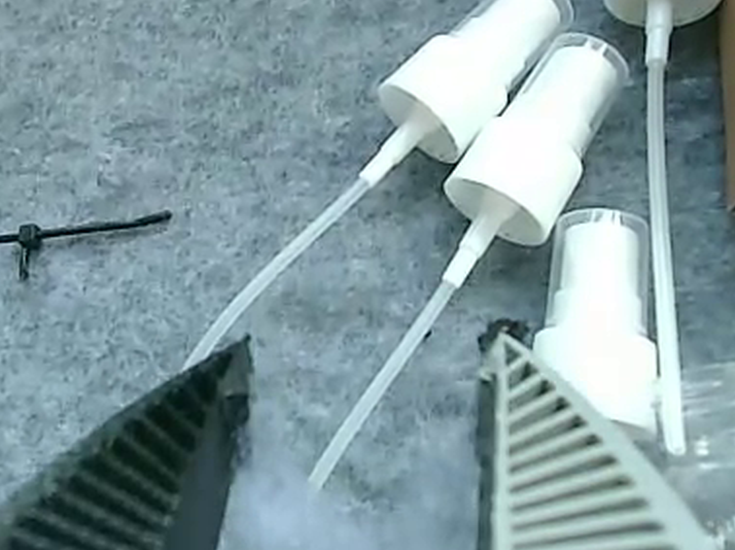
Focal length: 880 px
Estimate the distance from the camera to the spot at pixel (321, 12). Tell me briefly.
Somewhere near 211 millimetres.
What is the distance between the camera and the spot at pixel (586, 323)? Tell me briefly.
Estimated at 168 millimetres.
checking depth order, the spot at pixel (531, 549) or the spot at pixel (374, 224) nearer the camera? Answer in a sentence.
Pretty sure it's the spot at pixel (531, 549).
